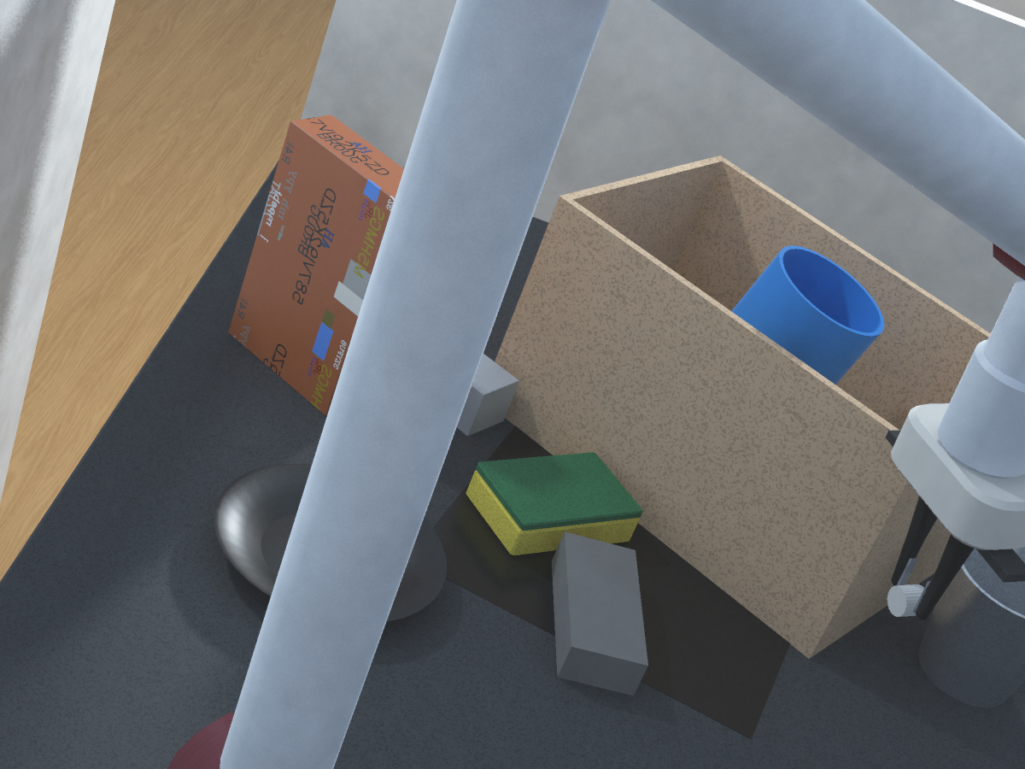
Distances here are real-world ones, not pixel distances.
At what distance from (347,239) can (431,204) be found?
58.6 cm

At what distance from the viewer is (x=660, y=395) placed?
1.195 metres

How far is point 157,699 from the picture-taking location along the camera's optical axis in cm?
95.2

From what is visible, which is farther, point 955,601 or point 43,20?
point 43,20

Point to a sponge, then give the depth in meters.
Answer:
(553, 501), 1.170 meters

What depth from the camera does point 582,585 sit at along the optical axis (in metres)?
1.111

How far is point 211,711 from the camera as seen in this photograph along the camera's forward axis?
3.141 feet

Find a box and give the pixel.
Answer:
(315, 255)

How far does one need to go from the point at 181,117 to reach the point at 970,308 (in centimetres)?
188.3

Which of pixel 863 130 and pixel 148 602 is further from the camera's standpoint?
pixel 148 602

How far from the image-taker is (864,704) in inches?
45.24

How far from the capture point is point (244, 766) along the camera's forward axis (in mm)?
725

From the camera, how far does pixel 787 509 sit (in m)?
1.153

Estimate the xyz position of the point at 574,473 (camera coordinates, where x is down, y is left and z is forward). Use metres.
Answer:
(0.059, -0.041, 1.204)

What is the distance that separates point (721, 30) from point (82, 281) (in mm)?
2160

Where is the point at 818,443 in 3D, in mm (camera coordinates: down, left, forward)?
(37, -190, 1127)

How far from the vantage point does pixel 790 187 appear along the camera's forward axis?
159.2 centimetres

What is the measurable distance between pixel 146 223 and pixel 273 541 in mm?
1845

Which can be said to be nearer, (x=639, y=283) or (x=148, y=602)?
(x=148, y=602)
